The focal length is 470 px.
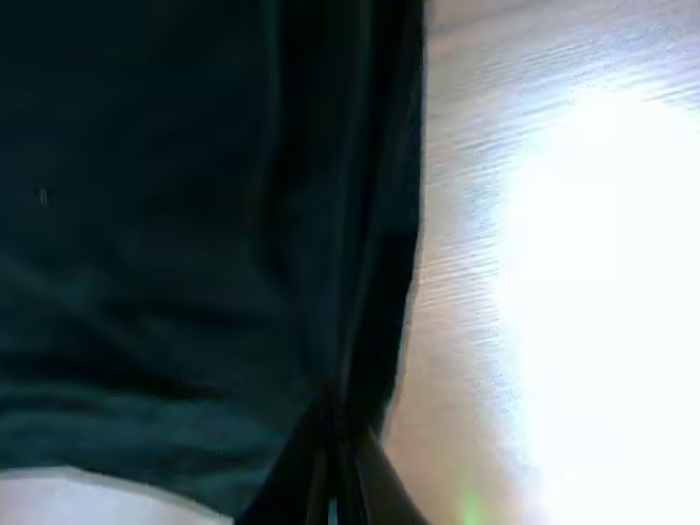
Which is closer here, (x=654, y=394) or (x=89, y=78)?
(x=89, y=78)

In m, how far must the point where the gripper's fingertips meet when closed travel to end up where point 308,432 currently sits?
0.016

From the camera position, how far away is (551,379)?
19.2cm

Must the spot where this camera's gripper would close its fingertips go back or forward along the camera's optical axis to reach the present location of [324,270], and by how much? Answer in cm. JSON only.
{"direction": "forward", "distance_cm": 6.2}

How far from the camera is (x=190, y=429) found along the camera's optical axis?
20.4cm

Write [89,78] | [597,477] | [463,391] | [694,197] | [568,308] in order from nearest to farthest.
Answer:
[89,78]
[694,197]
[568,308]
[463,391]
[597,477]

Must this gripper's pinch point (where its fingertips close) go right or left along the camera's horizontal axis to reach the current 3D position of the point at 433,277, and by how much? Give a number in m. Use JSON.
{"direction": "right", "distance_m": 0.032}

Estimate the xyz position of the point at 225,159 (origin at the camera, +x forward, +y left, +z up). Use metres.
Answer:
(0.139, 0.037, 0.030)

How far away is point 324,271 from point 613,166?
9.2 cm

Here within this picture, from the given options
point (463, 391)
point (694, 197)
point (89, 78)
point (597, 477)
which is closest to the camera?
point (89, 78)

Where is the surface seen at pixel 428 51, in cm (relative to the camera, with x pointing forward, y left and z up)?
(11.9, -2.0, 5.3)

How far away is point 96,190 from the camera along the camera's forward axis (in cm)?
14.4

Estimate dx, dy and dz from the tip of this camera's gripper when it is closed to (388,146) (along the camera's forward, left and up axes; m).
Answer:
(0.039, -0.015, 0.067)

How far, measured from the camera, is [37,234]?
152mm

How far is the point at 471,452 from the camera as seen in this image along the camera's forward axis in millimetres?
220

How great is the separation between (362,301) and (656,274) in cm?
9.9

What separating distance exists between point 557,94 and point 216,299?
0.124 m

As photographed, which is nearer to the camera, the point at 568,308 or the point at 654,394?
the point at 568,308

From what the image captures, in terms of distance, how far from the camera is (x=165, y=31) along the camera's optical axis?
117mm

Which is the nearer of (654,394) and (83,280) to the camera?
(83,280)

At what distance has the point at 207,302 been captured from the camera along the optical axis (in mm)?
167

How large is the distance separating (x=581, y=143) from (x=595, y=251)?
0.040m

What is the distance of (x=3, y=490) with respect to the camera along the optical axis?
0.756 feet

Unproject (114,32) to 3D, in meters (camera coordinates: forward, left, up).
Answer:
(0.117, 0.060, 0.059)

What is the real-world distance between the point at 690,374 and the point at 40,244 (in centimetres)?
24.7

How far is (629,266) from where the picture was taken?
16.0 centimetres

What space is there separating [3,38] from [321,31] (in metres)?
0.083
